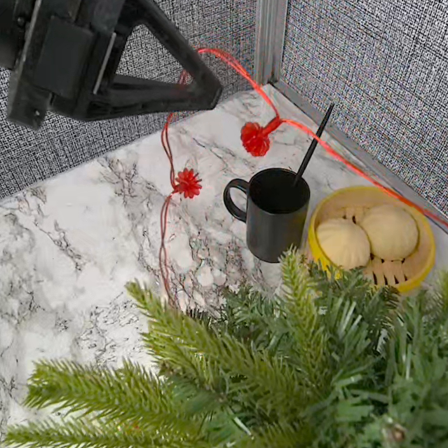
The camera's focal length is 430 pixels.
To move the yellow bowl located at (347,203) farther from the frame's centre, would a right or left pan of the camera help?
left
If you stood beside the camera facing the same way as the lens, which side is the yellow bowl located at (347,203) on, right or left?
right
